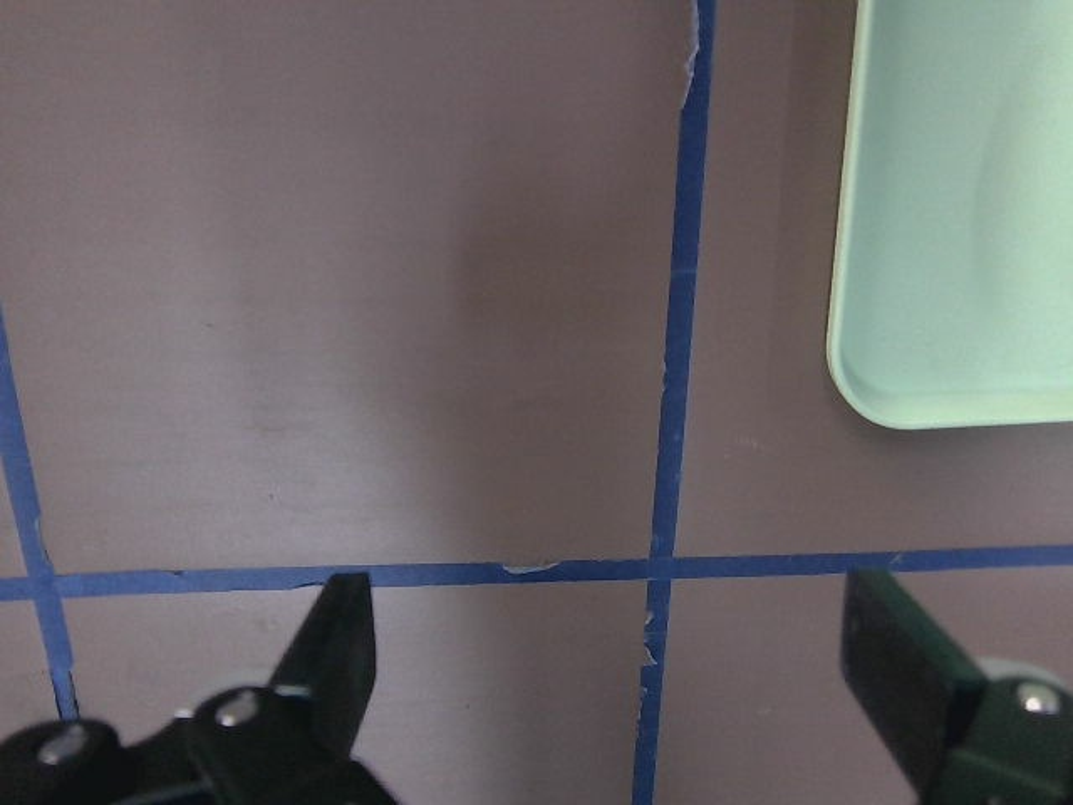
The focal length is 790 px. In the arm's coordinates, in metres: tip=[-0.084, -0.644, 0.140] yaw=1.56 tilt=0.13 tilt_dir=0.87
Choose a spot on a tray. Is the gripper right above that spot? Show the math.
Tray: at (951, 285)
Spot straight below the gripper: (550, 398)
Error right in the image: about 0.151 m
Error up in the image: about 0.038 m
Image right, in the arm's axes = (cos(yaw), sin(yaw)) = (cos(1.56), sin(1.56)) = (0.011, 1.000)
Image up, in the arm's axes = (-sin(yaw), cos(yaw)) = (-1.000, 0.011)
Move = error right * image right + error up * image up = 0.151 * (0.011, 1.000) + 0.038 * (-1.000, 0.011) = (-0.036, 0.151) m
Target = tip + move = (-0.084, -0.644) + (-0.036, 0.151) = (-0.120, -0.493) m
Distance to move = sqrt((-0.036)^2 + 0.151^2) = 0.155 m
Lined up (within 0.02 m)? 0.155 >= 0.02, so no
